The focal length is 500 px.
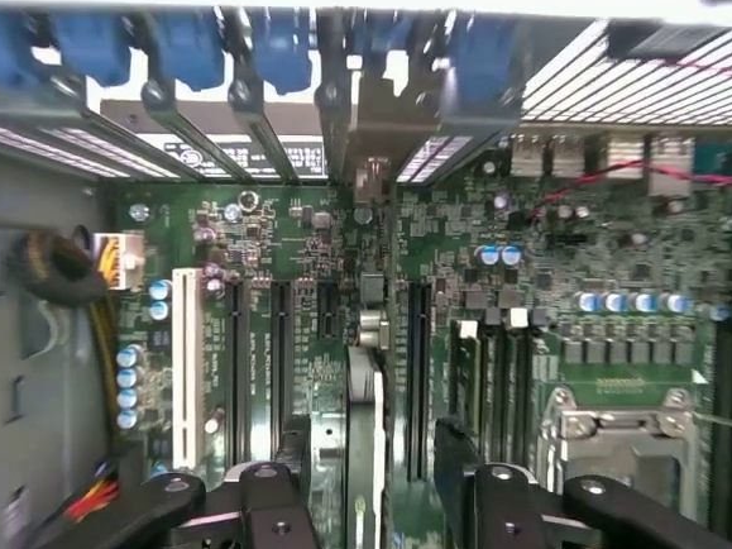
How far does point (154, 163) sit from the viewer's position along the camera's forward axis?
0.584ft

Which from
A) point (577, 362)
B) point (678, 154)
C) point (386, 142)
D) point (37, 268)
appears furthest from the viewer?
point (577, 362)

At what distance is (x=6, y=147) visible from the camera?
0.472 ft

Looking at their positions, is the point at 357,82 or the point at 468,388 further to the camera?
the point at 468,388

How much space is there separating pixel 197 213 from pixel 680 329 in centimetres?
22.8

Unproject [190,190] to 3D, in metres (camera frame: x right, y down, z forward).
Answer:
(-0.079, -0.038, 0.220)

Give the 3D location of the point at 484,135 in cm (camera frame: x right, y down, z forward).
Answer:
(3.1, -3.6, 13.1)

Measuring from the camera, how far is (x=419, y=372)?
0.226m

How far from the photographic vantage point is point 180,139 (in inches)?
5.75

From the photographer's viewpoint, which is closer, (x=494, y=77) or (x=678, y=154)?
(x=494, y=77)

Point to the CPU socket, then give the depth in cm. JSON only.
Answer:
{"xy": [617, 433], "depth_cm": 23.0}

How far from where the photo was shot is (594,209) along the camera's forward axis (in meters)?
0.228

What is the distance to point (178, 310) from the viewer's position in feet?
0.698

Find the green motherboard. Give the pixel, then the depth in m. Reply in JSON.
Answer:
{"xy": [579, 257], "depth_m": 0.230}

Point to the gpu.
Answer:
[363, 452]

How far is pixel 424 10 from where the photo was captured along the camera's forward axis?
0.248 ft

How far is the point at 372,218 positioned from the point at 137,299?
11.2 centimetres

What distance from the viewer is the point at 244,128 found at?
0.131m

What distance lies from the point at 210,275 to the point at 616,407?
19.4 cm

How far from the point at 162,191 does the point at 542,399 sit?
0.647ft
